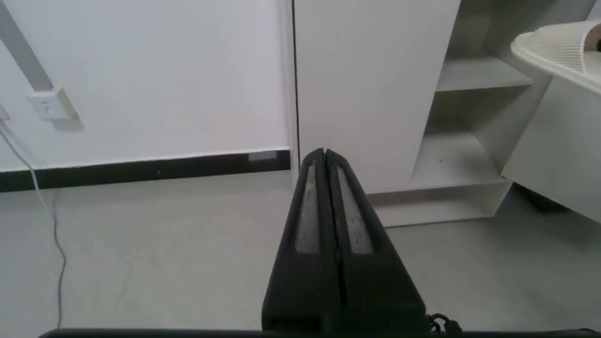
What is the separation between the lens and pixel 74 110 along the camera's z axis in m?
0.830

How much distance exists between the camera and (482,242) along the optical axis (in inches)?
32.39

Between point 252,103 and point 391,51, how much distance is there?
455 mm

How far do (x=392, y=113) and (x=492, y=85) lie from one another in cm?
24.3

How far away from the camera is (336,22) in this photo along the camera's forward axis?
0.487m

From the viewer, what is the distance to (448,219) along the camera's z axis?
2.846 feet

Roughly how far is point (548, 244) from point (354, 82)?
0.732m

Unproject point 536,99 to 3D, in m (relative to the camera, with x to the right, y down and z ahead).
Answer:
(0.523, -0.160, 0.656)

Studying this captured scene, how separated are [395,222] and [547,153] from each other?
0.383 m

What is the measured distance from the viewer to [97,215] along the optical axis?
0.893 m

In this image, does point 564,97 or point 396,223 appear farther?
point 396,223

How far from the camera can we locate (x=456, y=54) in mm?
775

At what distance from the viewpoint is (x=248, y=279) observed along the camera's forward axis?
29.52 inches

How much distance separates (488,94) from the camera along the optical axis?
31.32 inches

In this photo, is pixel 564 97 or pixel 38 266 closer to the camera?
pixel 564 97

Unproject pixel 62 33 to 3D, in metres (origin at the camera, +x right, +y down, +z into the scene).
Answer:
(-0.559, -0.332, 0.715)

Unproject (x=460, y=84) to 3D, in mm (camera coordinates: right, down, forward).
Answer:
(344, -188, 637)

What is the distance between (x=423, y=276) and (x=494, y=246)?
0.238 meters

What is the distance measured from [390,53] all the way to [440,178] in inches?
15.57

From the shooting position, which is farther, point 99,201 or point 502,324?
point 99,201

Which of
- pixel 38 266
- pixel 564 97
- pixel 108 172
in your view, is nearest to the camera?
pixel 564 97

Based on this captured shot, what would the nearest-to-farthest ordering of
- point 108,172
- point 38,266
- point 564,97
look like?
1. point 564,97
2. point 38,266
3. point 108,172

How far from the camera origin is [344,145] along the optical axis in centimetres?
64.5
